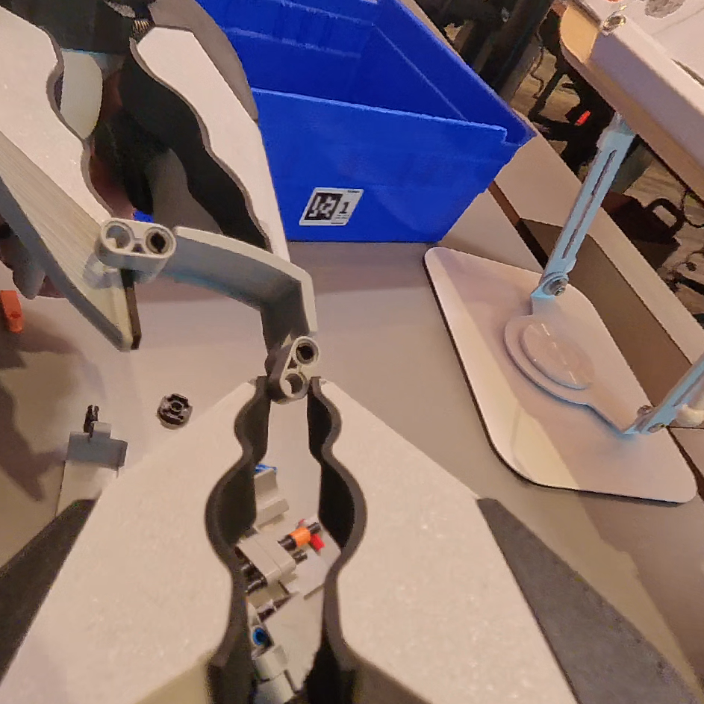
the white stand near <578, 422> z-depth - 16.7 in.
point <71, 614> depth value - 2.6 in.
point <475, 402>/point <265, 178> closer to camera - Point <265, 178>.
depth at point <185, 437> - 4.1 in.
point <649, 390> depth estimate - 19.7 in.
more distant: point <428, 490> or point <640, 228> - Point <640, 228>.
